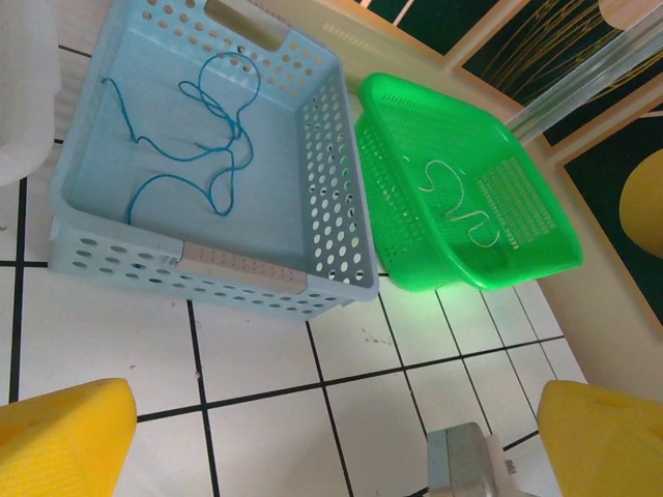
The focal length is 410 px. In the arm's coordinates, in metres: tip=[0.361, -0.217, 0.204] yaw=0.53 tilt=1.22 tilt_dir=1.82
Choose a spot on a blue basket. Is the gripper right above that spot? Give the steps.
Blue basket: at (243, 273)
Spot straight below the gripper: (113, 493)
Gap right in the picture: about 0.018 m
Gap up in the picture: about 0.103 m
Picture right, in the arm's axes = (cos(yaw), sin(yaw)) = (cos(0.53), sin(0.53)) = (0.863, 0.506)
Picture up, in the arm's axes = (-sin(yaw), cos(yaw)) = (-0.506, 0.863)
Move = gap right * picture right + gap up * picture up = 0.018 * (0.863, 0.506) + 0.103 * (-0.506, 0.863) = (-0.037, 0.098) m
New position = tip + move = (0.361, -0.217) + (-0.037, 0.098) = (0.324, -0.119) m
Length of the move = sqrt((-0.037)^2 + 0.098^2) = 0.105 m
Lined up (within 0.02 m)? 0.105 >= 0.02, so no
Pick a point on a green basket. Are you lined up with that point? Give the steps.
Green basket: at (393, 207)
Spot straight below the gripper: (113, 493)
Gap right in the picture: about 0.171 m
Gap up in the picture: about 0.258 m
Picture right, in the arm's axes = (cos(yaw), sin(yaw)) = (cos(0.53), sin(0.53)) = (0.863, 0.506)
Picture up, in the arm's axes = (-sin(yaw), cos(yaw)) = (-0.506, 0.863)
Move = gap right * picture right + gap up * picture up = 0.171 * (0.863, 0.506) + 0.258 * (-0.506, 0.863) = (0.017, 0.309) m
New position = tip + move = (0.361, -0.217) + (0.017, 0.309) = (0.378, 0.092) m
Length of the move = sqrt(0.017^2 + 0.309^2) = 0.309 m
Lined up (within 0.02 m)? 0.309 >= 0.02, so no
